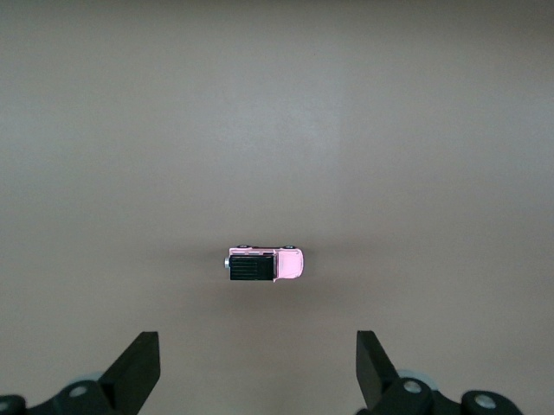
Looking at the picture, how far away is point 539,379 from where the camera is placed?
24.31 inches

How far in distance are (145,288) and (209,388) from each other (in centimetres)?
22.1

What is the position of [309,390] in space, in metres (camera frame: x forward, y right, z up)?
(0.619, 0.055, -0.333)

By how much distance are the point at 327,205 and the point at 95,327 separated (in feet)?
1.559

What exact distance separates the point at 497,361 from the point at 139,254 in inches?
26.84

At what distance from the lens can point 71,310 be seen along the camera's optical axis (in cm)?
60.4

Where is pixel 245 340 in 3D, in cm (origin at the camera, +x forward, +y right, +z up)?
(61.0, -6.2, -23.5)

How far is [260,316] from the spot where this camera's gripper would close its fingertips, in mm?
461

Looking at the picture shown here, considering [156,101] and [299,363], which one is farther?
[299,363]

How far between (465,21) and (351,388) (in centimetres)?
67.7

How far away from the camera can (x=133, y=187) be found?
0.584 meters

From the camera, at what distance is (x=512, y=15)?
55.9 cm

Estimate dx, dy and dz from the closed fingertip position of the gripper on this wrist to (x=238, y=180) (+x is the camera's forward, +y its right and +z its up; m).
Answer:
(0.419, -0.061, 0.116)

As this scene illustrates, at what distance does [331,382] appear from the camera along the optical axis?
0.617m

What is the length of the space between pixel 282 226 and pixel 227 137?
0.183 metres

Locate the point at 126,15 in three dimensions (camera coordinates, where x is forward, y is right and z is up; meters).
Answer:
(0.557, -0.256, 0.329)

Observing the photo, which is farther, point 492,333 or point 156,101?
point 492,333

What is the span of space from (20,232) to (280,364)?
0.524m

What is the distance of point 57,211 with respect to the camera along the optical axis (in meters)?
0.588

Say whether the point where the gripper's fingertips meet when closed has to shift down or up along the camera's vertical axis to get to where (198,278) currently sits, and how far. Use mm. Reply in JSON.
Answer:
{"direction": "down", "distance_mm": 59}

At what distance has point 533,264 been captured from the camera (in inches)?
23.54

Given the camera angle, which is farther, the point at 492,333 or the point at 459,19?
the point at 492,333

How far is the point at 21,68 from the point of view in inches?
22.24

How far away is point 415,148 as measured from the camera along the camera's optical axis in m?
0.579

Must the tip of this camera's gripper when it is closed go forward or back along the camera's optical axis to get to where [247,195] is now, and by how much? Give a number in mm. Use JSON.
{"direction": "forward", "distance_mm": 422}
